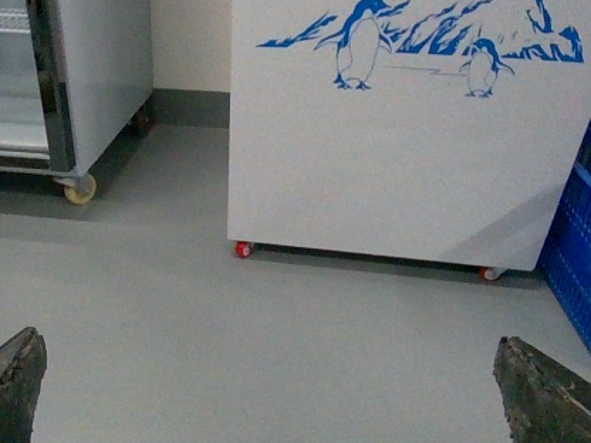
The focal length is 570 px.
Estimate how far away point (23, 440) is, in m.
0.09
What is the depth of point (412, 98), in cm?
78.8
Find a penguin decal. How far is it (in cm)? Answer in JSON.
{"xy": [358, 40], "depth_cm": 76.1}
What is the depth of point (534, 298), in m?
0.92
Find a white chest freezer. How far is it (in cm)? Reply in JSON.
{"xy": [428, 30], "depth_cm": 73.8}
